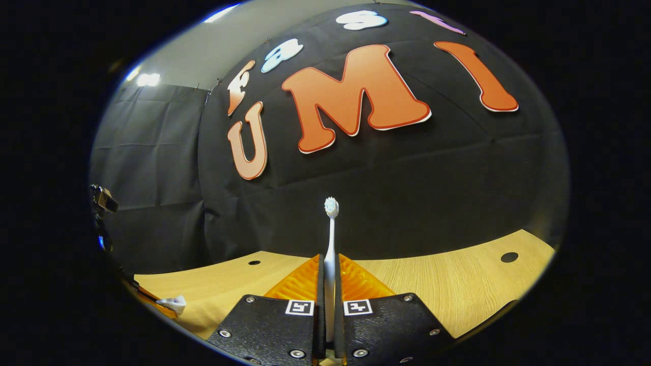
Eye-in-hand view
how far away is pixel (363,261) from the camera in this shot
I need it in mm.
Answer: 476 millimeters
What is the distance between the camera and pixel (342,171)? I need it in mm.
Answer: 414 millimeters
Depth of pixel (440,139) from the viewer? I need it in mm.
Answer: 277 millimeters
